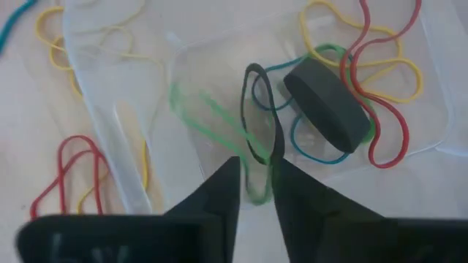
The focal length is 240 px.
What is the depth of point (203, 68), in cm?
16.1
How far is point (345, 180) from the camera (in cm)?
16.2
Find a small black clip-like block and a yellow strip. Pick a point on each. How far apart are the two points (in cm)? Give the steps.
Small black clip-like block: pixel (325, 101), depth: about 13.2 cm
Yellow strip: pixel (398, 59), depth: about 15.2 cm
Offset in the image plane: about 6.3 cm
Depth offset = 15.2 - 13.2 = 2.0 cm
Distance = sqrt(offset in the image plane^2 + depth offset^2) = sqrt(6.3^2 + 2.0^2) = 6.6 cm
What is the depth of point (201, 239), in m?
0.035
